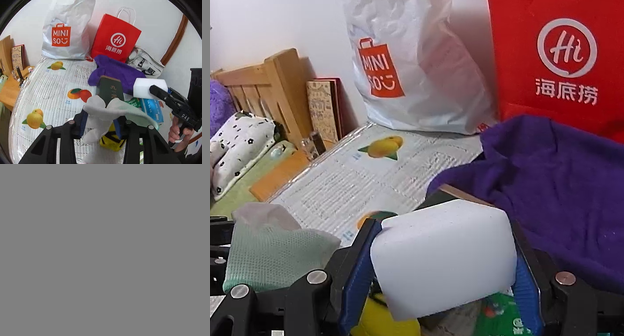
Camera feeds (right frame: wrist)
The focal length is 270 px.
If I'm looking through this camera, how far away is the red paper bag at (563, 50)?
301 millimeters
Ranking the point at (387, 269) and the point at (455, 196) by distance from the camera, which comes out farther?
the point at (455, 196)
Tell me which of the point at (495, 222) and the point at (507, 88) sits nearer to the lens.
the point at (495, 222)
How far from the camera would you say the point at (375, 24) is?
356 millimeters
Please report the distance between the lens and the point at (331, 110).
834 millimeters
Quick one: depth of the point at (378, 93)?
445 millimeters
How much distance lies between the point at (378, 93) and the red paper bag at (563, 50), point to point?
298 millimeters
